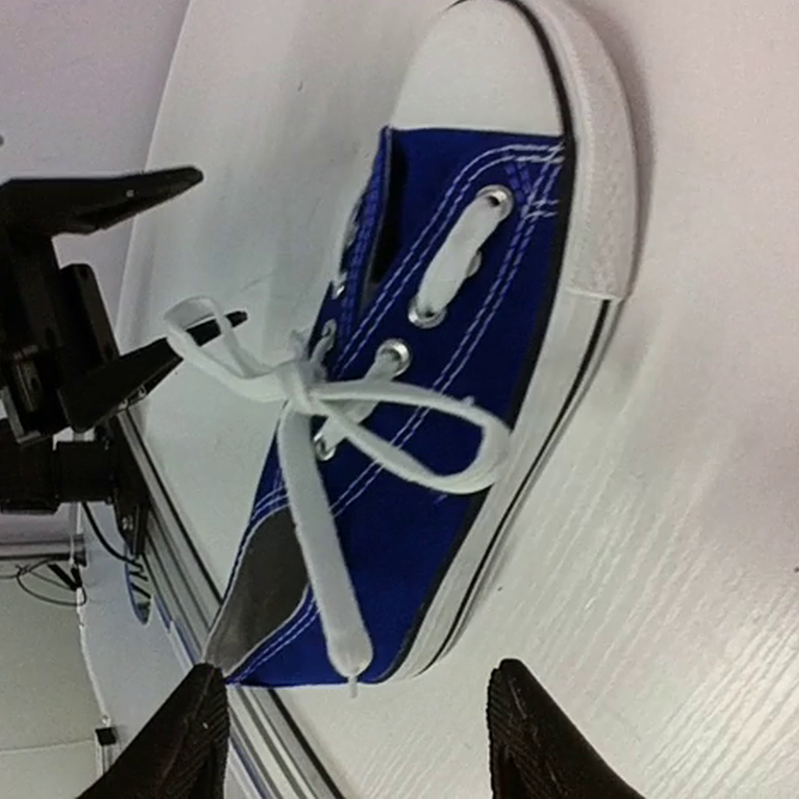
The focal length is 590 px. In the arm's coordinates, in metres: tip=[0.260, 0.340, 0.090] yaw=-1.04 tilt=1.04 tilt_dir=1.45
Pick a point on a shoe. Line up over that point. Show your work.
Shoe: at (433, 384)
Going straight down, the gripper lands at: (633, 585)
Gap right in the image ≈ -0.036 m
Gap up in the image ≈ 0.058 m
Image right, in the arm's axes = (cos(yaw), sin(yaw)) = (cos(-1.04), sin(-1.04)) = (0.506, -0.862)
Image up, in the arm's axes = (-sin(yaw), cos(yaw)) = (0.862, 0.506)
Move = gap right × image right + gap up × image up = -0.036 × (0.506, -0.862) + 0.058 × (0.862, 0.506) = (0.032, 0.060) m
New position = tip + move = (0.260, 0.340) + (0.032, 0.060) = (0.292, 0.400) m
Length of the move = √(0.032² + 0.060²) = 0.068 m
Already lined up (within 0.02 m)? 0.068 ≥ 0.02, so no
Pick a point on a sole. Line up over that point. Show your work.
Sole: at (601, 242)
Going straight down, the gripper lands at: (633, 585)
Gap right in the image ≈ 0.004 m
Gap up in the image ≈ 0.092 m
Image right, in the arm's axes = (cos(yaw), sin(yaw)) = (cos(-1.04), sin(-1.04)) = (0.506, -0.862)
Image up, in the arm's axes = (-sin(yaw), cos(yaw)) = (0.862, 0.506)
Move = gap right × image right + gap up × image up = 0.004 × (0.506, -0.862) + 0.092 × (0.862, 0.506) = (0.081, 0.043) m
New position = tip + move = (0.260, 0.340) + (0.081, 0.043) = (0.341, 0.383) m
Length of the move = √(0.081² + 0.043²) = 0.092 m
Already lined up (within 0.02 m)? 0.092 ≥ 0.02, so no
